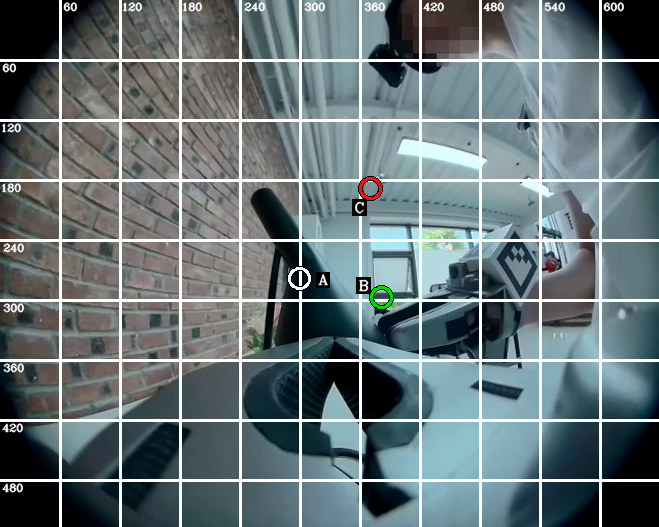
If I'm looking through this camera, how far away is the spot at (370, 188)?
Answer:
2.66m
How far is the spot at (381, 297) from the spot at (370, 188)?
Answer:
2.09m
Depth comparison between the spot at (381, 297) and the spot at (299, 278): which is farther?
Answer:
the spot at (381, 297)
